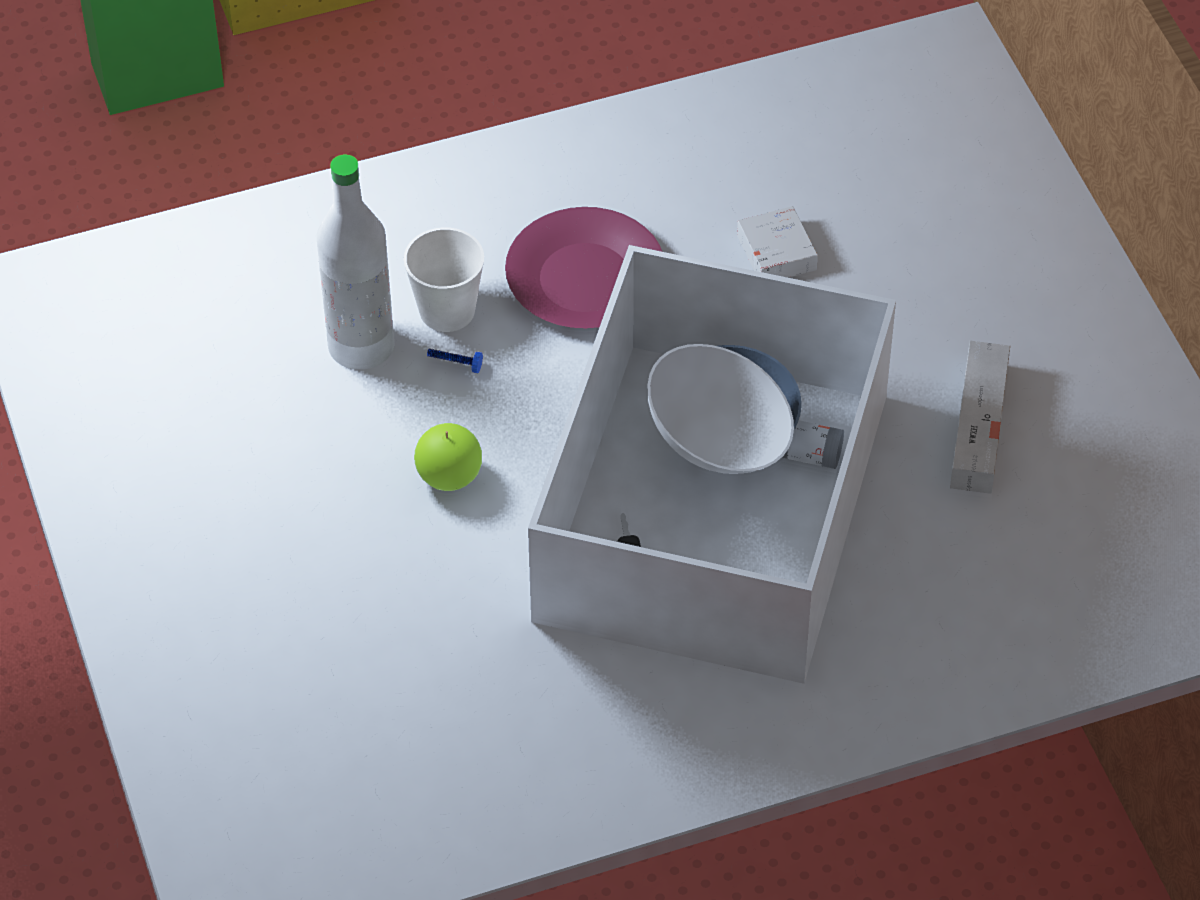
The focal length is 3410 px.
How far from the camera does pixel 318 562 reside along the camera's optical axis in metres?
3.692

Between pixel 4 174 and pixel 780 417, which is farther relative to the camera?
pixel 4 174

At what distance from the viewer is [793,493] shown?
12.279ft

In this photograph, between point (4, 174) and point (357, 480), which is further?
point (4, 174)

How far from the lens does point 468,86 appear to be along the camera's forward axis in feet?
17.414

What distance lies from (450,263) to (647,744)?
0.663 m

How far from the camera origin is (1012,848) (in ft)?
14.649

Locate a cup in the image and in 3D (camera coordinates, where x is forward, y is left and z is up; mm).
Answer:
(445, 276), at (3909, 177, 199)

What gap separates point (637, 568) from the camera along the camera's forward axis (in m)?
3.511

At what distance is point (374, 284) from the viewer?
12.308 ft

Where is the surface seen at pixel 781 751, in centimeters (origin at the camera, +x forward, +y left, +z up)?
(354.2, -18.9, -31.4)

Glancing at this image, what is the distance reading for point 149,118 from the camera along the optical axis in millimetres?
5269

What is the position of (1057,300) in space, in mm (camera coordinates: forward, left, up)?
(3914, -526, 172)

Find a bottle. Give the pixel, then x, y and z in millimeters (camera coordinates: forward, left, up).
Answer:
(816, 444), at (3734, -237, 6)

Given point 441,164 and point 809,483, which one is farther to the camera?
point 441,164

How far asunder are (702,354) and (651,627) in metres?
0.320

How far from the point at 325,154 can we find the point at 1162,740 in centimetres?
167.9

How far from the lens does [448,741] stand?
355.1 centimetres

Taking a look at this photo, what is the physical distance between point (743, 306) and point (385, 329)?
405 mm
